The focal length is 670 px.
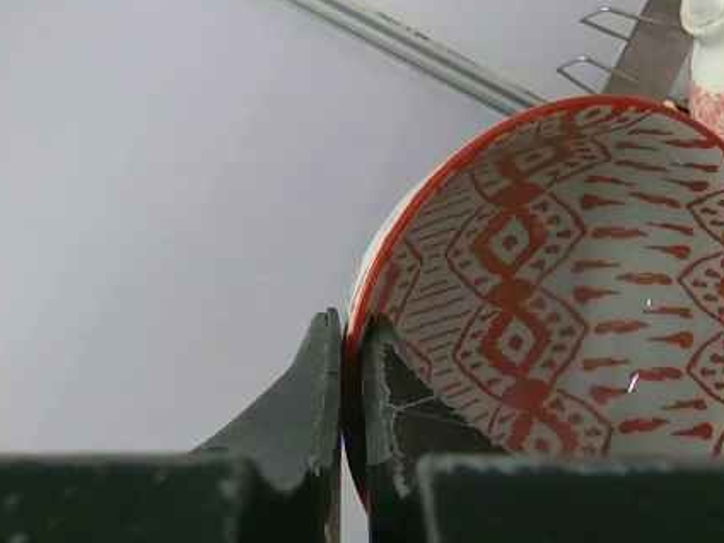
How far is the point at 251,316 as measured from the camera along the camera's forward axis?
0.78 m

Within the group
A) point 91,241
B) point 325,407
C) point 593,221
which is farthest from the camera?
point 91,241

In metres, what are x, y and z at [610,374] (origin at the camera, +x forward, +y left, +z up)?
(0.182, -0.068, -0.028)

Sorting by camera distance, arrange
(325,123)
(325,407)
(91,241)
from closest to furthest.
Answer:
(325,407), (91,241), (325,123)

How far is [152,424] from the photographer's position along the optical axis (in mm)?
755

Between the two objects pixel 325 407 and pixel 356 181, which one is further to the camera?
pixel 356 181

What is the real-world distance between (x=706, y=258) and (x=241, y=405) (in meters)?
0.66

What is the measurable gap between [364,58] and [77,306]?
0.45 m

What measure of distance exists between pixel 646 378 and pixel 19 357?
71.9 cm

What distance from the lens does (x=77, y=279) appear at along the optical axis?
75.0cm

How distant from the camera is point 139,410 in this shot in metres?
0.75

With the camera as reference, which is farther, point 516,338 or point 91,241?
point 91,241

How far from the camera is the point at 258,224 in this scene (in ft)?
2.59

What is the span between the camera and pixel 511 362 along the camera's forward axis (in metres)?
0.18

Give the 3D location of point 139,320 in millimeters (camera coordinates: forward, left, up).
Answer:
(760, 253, -55)

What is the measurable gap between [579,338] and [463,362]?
0.112 feet

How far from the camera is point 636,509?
0.03 m

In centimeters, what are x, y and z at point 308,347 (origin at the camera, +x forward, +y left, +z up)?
(12.2, 1.0, -1.4)

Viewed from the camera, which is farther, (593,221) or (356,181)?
(356,181)

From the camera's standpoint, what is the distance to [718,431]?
0.17 m

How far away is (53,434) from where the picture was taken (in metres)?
0.74

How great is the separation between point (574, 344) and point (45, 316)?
0.69m

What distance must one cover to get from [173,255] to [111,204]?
3.56 inches
